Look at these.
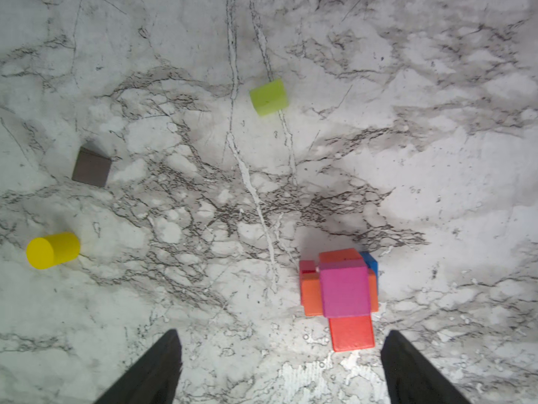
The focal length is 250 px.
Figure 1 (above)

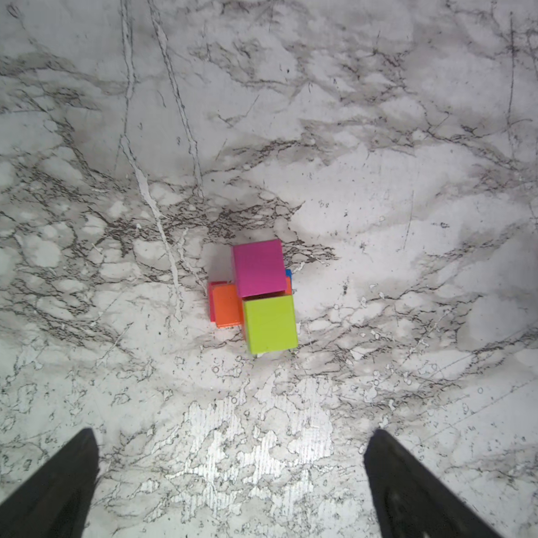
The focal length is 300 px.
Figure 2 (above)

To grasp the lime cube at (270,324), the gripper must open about 3 centimeters.
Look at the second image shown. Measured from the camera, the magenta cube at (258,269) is 18 centimeters away.
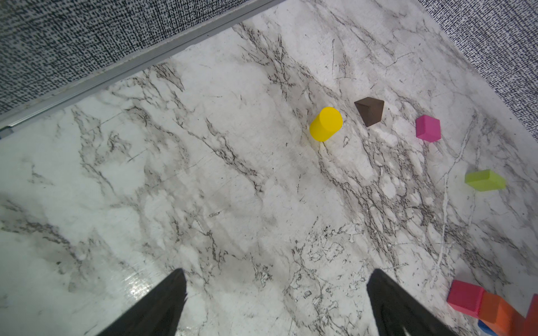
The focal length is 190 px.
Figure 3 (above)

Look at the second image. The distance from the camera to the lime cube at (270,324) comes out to 18 centimeters.
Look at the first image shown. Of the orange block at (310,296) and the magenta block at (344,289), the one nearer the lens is the magenta block.
